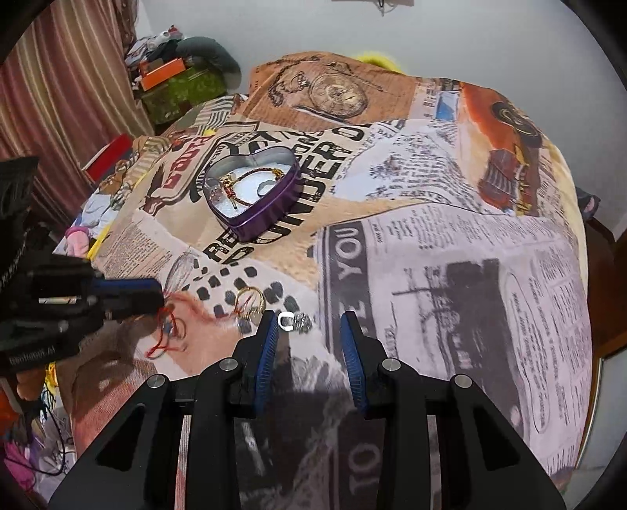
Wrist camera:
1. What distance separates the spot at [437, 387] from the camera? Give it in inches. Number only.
2.6
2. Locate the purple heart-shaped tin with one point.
[255, 196]
